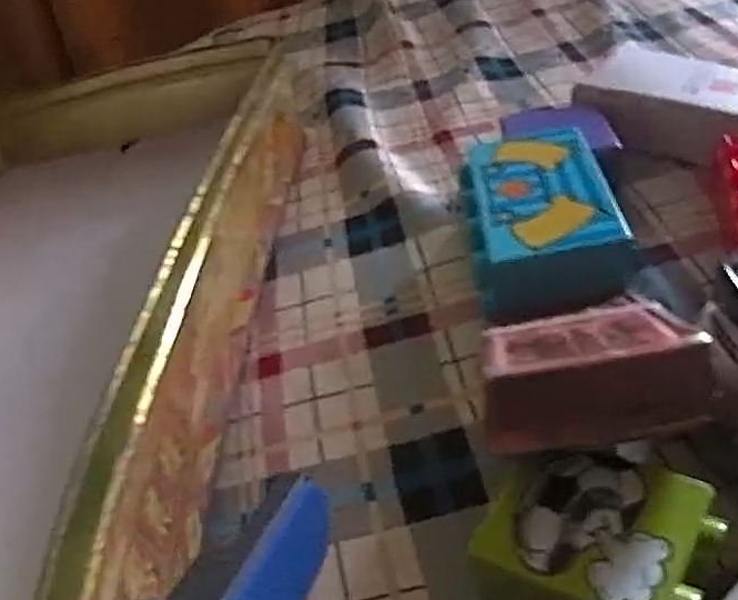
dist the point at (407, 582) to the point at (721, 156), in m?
0.17 m
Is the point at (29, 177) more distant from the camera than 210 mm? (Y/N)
Y
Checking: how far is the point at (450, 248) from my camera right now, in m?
0.23 m
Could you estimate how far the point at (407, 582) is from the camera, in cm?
15 cm
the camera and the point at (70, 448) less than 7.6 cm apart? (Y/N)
N
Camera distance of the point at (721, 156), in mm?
204 mm
